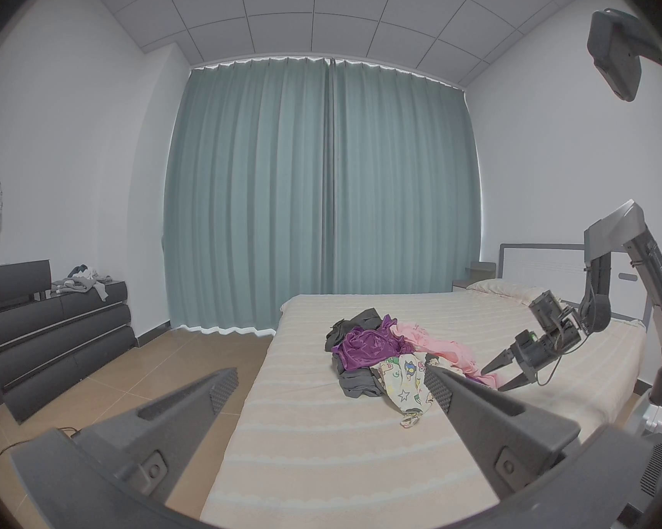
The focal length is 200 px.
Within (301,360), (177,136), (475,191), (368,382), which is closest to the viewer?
(368,382)

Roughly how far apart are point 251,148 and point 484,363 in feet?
7.04

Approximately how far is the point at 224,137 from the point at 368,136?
53.48 inches

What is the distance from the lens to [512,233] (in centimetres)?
150.4

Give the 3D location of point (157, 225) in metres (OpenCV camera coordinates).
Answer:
(-1.600, -0.376, 1.467)

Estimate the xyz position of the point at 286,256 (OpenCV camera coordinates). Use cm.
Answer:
(-39.0, -7.3, 171.2)

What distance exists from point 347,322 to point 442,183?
74.96 inches

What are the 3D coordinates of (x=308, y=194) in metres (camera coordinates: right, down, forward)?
(-0.196, -0.612, 1.692)

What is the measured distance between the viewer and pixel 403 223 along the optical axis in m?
1.81

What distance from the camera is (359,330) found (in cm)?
57.5

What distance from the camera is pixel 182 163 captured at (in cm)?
152.9

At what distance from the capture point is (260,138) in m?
1.60

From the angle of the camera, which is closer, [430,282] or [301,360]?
[301,360]

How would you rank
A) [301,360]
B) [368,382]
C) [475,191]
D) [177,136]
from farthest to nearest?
[475,191] → [177,136] → [301,360] → [368,382]

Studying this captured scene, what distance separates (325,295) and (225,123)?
1879 millimetres

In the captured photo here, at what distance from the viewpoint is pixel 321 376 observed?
1.627 feet

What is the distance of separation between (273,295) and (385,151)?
5.667 feet

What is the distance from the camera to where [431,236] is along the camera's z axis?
73.07 inches

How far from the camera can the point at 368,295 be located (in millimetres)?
1509

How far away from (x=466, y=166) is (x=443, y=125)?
0.52m

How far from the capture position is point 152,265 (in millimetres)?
1418

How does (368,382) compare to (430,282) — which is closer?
(368,382)

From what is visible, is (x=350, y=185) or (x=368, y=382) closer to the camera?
(x=368, y=382)
